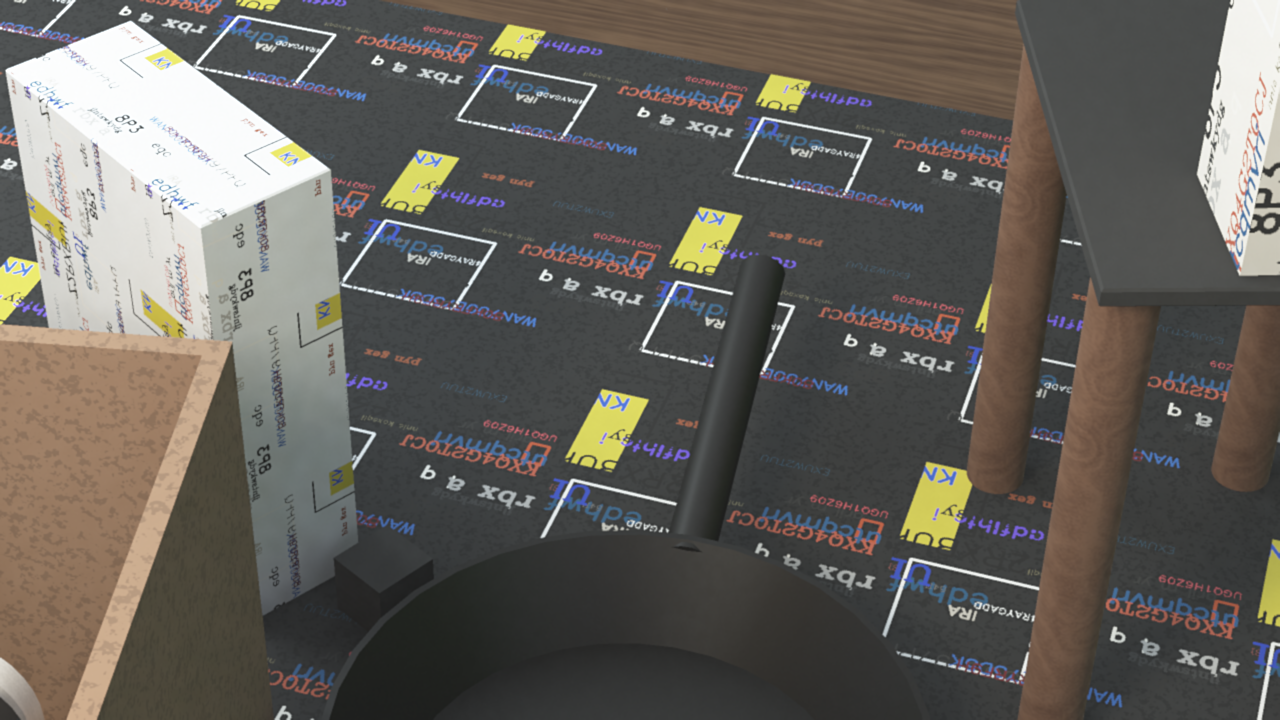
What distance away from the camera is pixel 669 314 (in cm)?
124.8

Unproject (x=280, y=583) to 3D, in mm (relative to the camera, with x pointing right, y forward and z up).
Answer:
(-155, 1074, -97)

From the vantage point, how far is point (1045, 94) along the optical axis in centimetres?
96.5

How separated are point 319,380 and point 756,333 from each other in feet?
0.70

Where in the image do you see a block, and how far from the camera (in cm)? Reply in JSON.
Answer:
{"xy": [379, 575], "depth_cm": 105.6}

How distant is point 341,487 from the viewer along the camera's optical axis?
1.07 metres

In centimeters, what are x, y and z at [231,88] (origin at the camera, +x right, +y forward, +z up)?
(-23.0, 140.2, 15.3)

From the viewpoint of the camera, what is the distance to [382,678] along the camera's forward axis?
1.01 m

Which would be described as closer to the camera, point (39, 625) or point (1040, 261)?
point (39, 625)

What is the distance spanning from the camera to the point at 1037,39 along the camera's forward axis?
3.265ft

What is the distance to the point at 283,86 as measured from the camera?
55.31 inches

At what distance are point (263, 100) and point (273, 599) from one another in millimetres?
406

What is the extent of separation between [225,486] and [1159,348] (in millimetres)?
540

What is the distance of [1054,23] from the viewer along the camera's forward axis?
1005 mm

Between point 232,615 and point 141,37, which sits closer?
point 232,615

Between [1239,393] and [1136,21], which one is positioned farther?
[1239,393]

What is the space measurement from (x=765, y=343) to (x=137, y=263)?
0.29m

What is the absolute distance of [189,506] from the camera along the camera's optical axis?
829 mm
